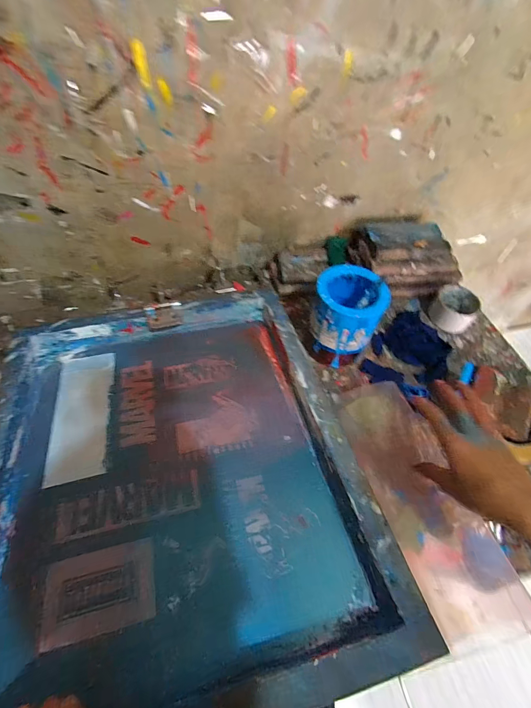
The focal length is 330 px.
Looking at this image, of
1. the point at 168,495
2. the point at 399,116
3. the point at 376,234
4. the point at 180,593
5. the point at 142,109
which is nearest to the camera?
the point at 180,593

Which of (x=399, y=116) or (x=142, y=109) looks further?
(x=399, y=116)

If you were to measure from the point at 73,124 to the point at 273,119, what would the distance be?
286 millimetres

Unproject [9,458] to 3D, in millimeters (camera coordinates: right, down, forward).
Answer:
(-332, 137, 416)

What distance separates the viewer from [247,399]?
51.5 centimetres

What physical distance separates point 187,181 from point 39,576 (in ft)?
1.918

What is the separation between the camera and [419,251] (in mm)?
659

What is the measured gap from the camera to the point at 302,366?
0.514 m

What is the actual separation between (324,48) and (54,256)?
1.774ft

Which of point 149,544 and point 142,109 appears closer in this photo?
point 149,544

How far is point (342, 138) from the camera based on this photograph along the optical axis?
581 mm

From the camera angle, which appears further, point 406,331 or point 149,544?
point 406,331

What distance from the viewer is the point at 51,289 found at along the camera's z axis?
0.665 m

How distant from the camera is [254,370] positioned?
0.553 m

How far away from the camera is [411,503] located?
1.513 ft

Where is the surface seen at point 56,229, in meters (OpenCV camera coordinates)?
(-0.362, -0.211, 0.576)

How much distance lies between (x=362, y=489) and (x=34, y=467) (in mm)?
429

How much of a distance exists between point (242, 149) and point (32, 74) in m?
0.282

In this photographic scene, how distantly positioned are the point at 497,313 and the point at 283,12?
3.442 ft

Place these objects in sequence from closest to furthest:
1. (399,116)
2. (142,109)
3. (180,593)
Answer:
1. (180,593)
2. (142,109)
3. (399,116)

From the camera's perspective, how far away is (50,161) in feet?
1.633

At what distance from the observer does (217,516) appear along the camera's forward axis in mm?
395

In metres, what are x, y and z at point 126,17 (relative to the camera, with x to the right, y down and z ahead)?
(-0.165, -0.394, 0.408)
